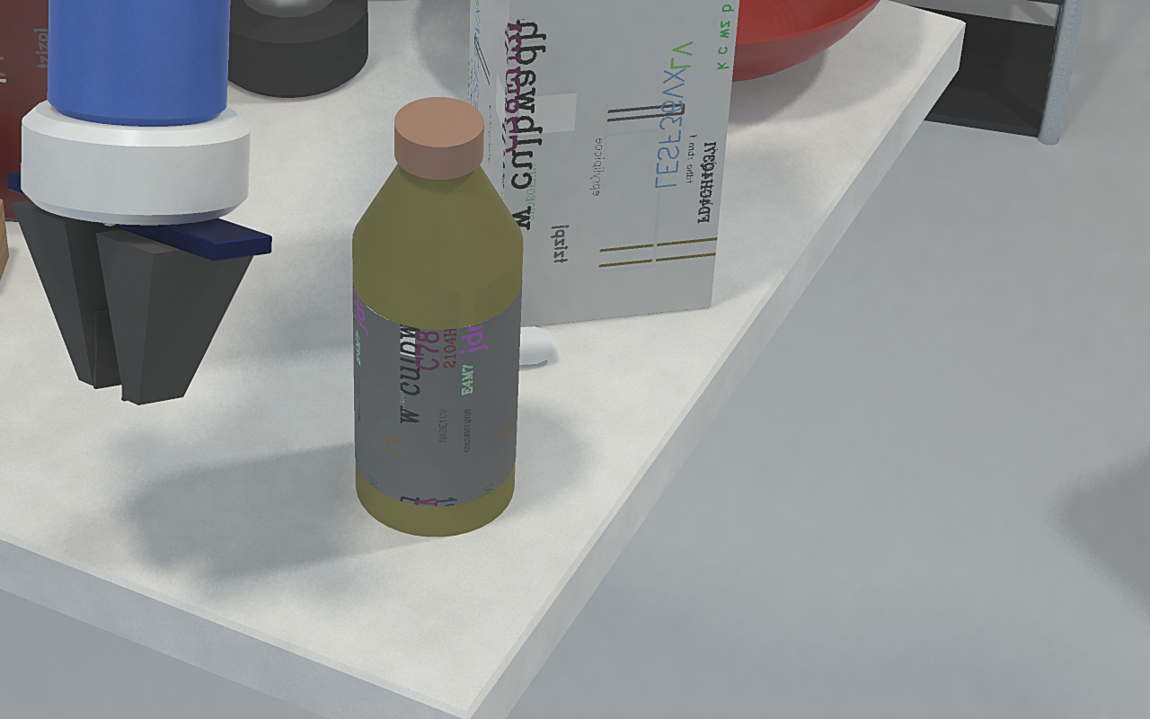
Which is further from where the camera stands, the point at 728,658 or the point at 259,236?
the point at 728,658

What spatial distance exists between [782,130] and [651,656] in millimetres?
1003

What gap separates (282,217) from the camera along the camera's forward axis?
3.654ft

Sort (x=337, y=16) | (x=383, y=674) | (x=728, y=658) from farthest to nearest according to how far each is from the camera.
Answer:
(x=728, y=658)
(x=337, y=16)
(x=383, y=674)

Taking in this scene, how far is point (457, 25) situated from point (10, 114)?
9.73 inches

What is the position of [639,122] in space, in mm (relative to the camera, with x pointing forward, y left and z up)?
(1011, -24, 90)

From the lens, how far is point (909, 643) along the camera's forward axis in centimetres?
214.7

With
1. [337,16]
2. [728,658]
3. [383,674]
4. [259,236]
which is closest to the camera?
[259,236]

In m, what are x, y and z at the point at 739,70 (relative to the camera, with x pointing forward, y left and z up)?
(1.161, -0.072, 0.126)

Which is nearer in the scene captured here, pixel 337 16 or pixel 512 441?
pixel 512 441

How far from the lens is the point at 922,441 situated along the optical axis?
2344 millimetres

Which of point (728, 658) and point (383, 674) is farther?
point (728, 658)

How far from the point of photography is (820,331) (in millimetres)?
2461

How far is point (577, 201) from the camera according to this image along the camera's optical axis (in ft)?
3.37

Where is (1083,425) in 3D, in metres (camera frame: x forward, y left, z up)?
(2.370, -0.453, -0.059)

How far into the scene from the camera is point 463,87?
1196 mm

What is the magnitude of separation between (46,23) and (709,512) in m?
1.29

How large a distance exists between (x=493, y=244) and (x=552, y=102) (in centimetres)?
11.4

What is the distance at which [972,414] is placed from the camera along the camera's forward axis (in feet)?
7.79

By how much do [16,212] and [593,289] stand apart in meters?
0.27

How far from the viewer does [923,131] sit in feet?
8.94

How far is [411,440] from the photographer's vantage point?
937 millimetres

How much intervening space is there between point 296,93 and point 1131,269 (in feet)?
5.01
